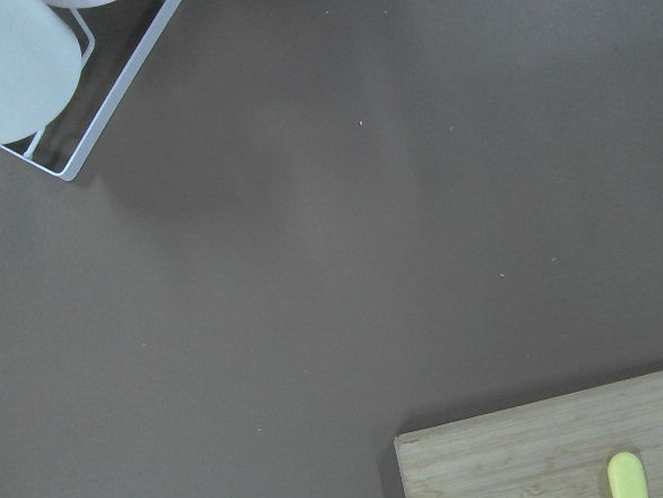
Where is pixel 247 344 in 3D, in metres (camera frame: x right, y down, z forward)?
(-0.054, 0.061, 0.334)

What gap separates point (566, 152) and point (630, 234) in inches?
2.75

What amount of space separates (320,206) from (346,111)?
66 mm

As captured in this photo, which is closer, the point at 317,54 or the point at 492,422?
the point at 492,422

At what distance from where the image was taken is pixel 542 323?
13.45 inches

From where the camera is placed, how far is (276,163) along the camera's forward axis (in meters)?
0.346

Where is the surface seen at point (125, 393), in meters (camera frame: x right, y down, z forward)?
(-0.129, 0.090, 0.328)

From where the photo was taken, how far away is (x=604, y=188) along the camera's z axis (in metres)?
0.353

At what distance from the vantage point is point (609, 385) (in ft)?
1.091

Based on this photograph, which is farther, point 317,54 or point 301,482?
point 317,54

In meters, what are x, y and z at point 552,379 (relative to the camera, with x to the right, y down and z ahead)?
(0.143, 0.085, 0.338)

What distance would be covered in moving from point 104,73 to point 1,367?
19.8cm

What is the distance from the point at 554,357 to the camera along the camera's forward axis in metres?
0.340

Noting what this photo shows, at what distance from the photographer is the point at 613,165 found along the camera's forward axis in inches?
13.96

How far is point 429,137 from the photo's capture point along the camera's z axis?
0.352 metres

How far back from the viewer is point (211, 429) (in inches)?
12.90

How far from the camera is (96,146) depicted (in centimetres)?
34.3

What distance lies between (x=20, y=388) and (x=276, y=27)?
0.932ft

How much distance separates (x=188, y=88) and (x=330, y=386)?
215 millimetres

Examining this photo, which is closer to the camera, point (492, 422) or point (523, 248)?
point (492, 422)
